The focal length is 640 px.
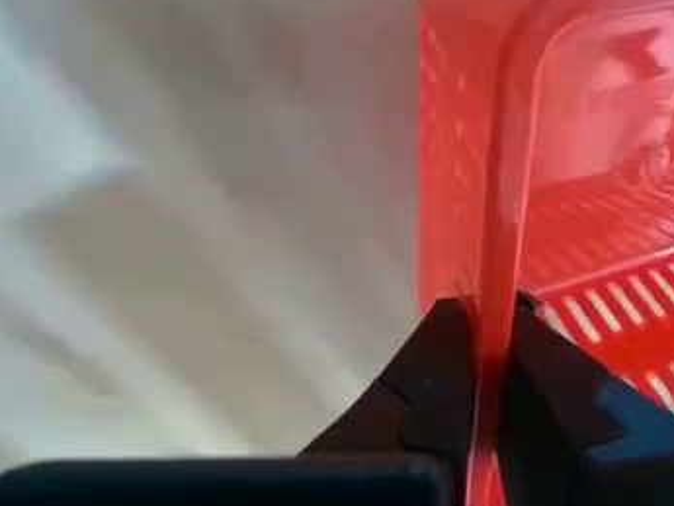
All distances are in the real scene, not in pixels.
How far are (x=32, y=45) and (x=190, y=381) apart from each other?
10.7 cm

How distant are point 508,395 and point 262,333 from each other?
124 mm

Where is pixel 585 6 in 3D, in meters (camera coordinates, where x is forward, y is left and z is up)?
(0.070, -0.029, 0.029)

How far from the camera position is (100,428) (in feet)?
0.693

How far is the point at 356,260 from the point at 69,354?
87 mm

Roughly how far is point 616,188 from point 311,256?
8.9cm

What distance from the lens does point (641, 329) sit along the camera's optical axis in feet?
0.529

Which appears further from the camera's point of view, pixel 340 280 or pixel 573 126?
pixel 340 280

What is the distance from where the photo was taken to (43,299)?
0.601 feet

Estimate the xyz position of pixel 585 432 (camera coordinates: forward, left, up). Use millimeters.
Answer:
(62, -25, -18)

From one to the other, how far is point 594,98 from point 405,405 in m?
0.121

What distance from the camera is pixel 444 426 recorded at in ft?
0.211

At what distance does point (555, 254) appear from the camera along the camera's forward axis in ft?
0.565

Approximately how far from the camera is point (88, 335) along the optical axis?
19.1 cm

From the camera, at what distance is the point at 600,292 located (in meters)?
0.170

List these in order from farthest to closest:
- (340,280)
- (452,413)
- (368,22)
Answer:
(340,280) → (368,22) → (452,413)

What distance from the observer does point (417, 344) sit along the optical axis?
0.086 m

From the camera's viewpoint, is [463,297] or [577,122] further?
[577,122]

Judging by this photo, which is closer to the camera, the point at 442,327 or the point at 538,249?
the point at 442,327

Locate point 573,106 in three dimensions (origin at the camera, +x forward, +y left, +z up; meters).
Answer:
(0.158, -0.062, 0.038)

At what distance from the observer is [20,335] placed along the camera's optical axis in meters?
0.188

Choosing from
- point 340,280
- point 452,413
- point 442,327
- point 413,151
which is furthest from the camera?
point 340,280

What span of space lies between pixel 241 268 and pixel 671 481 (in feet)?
0.494
